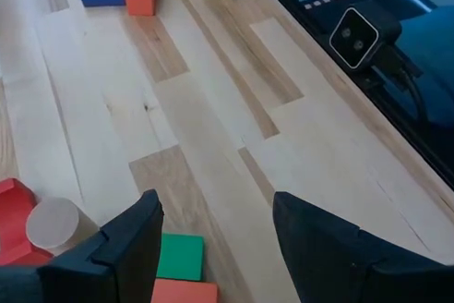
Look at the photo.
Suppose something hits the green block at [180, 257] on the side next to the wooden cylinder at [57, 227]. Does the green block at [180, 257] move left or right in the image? right
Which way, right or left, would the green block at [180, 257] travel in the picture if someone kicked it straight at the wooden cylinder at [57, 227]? left
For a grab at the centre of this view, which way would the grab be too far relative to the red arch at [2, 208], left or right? right
